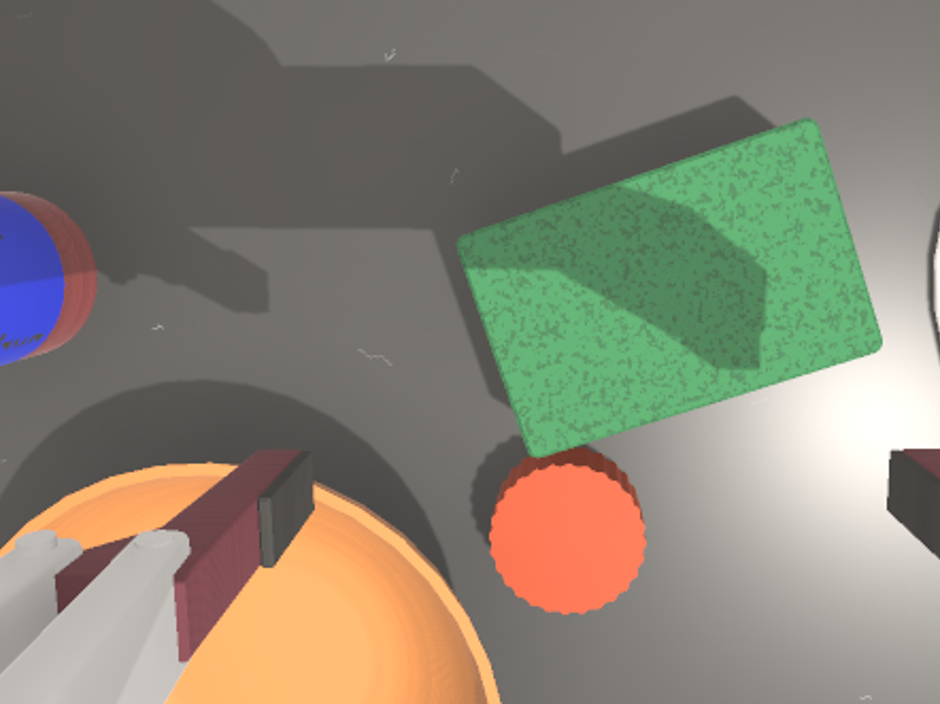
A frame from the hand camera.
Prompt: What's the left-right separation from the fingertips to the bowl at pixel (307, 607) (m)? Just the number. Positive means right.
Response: -0.080

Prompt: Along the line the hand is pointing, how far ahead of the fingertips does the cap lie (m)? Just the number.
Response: 0.066

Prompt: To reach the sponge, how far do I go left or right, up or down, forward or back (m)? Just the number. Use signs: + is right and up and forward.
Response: +0.021, +0.028, +0.053

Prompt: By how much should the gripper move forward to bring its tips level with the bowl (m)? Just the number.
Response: 0.081

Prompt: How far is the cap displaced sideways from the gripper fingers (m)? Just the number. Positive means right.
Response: -0.003

